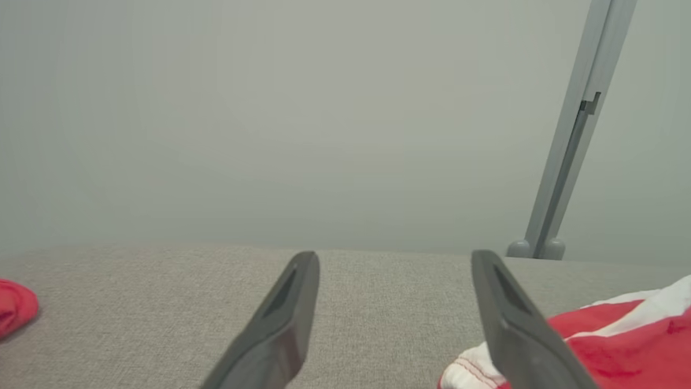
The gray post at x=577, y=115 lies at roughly 58 cm from the camera.
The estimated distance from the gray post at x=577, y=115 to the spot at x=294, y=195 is 47 cm.
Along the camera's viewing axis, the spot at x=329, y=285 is 32 cm out.
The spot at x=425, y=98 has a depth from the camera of 58 cm.
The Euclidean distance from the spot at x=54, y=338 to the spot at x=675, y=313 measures 40 cm.
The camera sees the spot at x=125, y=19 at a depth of 57 cm.
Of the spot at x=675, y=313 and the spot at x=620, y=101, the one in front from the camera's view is the spot at x=675, y=313.
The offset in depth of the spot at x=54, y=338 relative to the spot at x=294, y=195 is -40 cm.
